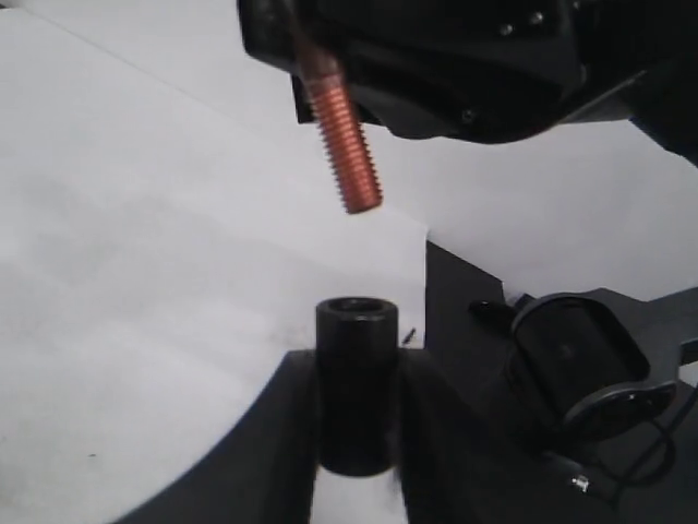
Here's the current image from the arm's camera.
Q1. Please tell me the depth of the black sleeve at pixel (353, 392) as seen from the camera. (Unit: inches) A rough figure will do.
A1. It's 4 in away.

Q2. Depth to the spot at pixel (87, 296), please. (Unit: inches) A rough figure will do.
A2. The spot at pixel (87, 296) sits about 15 in away.

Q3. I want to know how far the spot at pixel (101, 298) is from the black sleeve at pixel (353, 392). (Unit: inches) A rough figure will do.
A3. Around 13 in, point to point.

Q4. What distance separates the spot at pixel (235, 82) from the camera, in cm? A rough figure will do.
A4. Looks like 64 cm.

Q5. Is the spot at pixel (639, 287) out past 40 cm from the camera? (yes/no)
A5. yes

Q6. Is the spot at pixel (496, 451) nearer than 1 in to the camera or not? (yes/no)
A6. no

